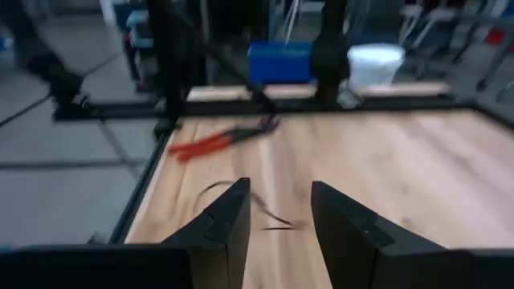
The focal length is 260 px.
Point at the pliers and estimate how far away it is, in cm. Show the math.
Position in the image: (222, 140)
Opposite edges: (177, 154), (277, 124)
Apparent size = √((277 - 177)² + (154 - 124)²) = 104 px
Actual size ≈ 21.5 cm
Depth = focal length · actual size / apparent size = 260 · 21.5 / 104 = 53.8 cm
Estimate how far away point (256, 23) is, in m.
3.192
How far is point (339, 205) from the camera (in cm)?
8.1
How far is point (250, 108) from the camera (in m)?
0.614
